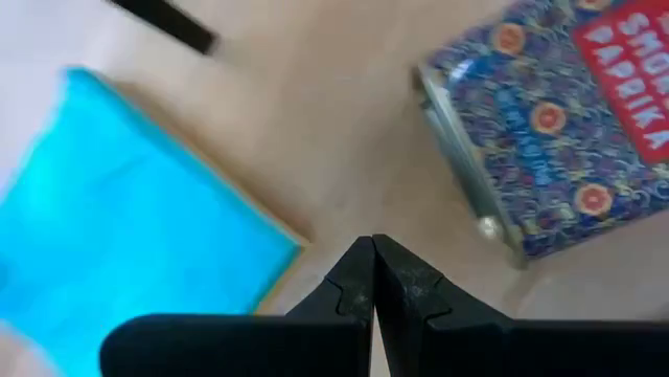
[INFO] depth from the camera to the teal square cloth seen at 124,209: 144 millimeters
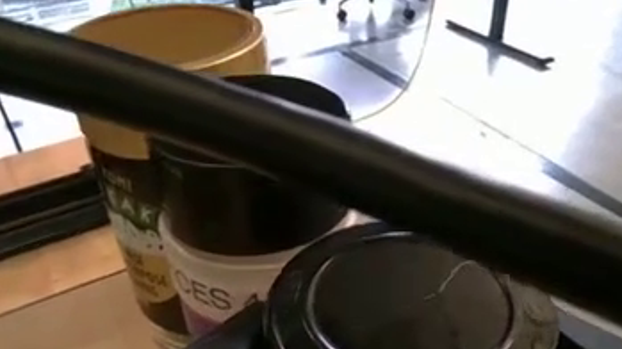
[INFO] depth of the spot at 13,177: 594 millimeters
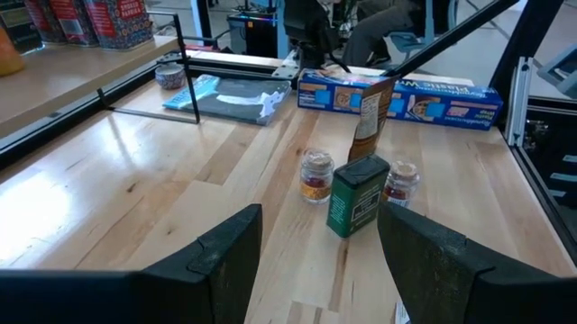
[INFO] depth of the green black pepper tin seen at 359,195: 290 millimeters
